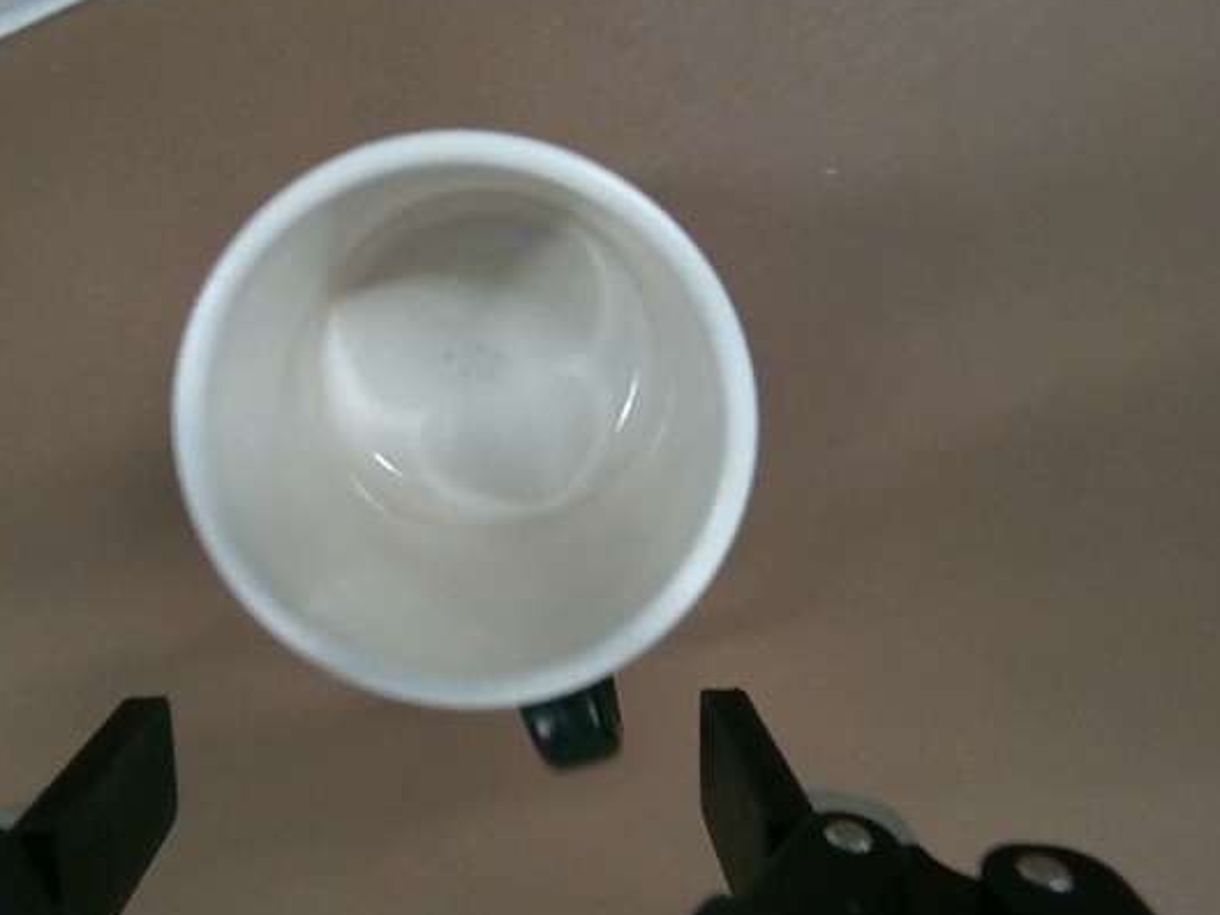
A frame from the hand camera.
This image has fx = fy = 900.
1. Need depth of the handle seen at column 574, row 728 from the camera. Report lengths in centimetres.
19.0cm
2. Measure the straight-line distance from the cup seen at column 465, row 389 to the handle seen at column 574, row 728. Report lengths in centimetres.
8.1cm
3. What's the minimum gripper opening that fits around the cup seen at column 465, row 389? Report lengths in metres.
0.143m
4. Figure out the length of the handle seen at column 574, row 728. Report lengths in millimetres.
20mm
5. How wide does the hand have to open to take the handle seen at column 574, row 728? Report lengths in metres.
0.014m
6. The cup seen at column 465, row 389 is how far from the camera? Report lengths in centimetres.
21.9cm
